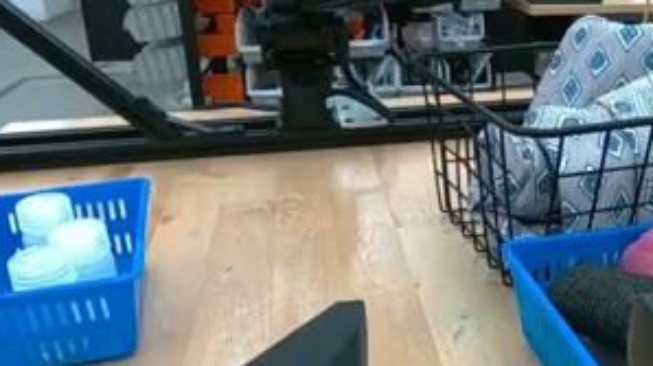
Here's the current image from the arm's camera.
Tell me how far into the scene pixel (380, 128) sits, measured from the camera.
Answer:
roughly 740 mm
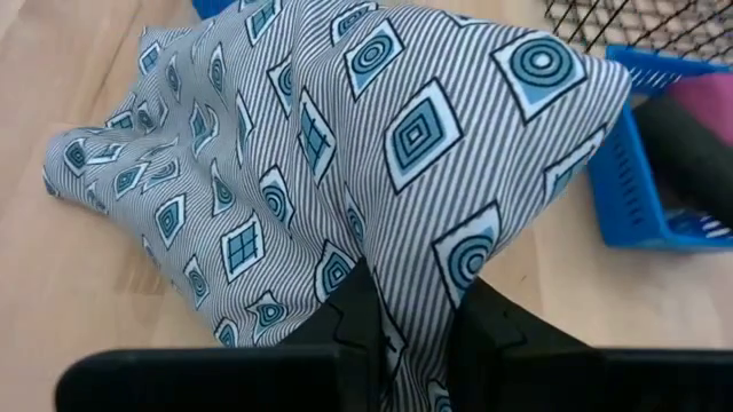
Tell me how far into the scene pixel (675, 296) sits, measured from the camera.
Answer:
roughly 269 mm
